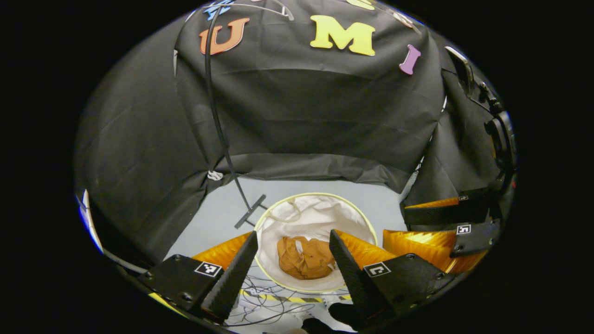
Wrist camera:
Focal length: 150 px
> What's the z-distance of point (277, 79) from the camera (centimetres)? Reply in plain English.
Seen from the camera, point (277, 79) lies at a depth of 57.7 centimetres.
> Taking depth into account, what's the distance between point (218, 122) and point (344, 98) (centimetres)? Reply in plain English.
Between point (218, 122) and point (344, 98), the distance is 59.2 centimetres.
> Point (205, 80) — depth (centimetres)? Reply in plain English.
The distance between the lens and point (205, 80) is 54.8 centimetres.
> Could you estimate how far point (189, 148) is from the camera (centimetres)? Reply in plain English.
Seen from the camera, point (189, 148) lies at a depth of 74.1 centimetres.
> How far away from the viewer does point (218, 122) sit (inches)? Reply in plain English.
The estimated depth of point (218, 122) from the camera is 16.9 inches.
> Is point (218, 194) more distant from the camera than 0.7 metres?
yep
